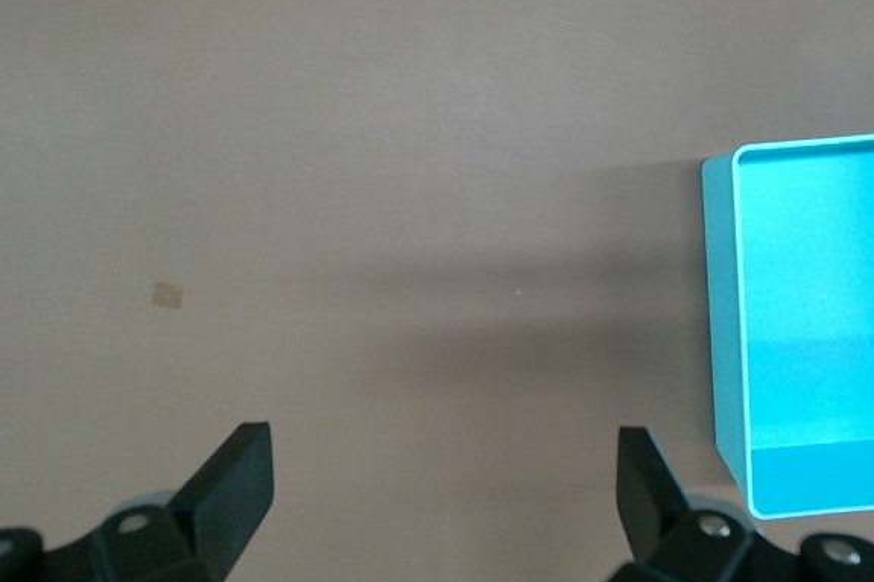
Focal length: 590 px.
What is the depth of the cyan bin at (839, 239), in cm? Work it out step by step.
Actual size ~ 33.3 cm
Edge pixels: (836, 139), (856, 509)
Apparent size = sqrt((856 - 836)**2 + (509 - 139)**2) = 371 px
Depth = focal length * actual size / apparent size = 590 * 33.3 / 371 = 53.0 cm
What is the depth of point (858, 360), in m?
0.584
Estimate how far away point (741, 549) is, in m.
0.099
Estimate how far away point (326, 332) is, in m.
0.586
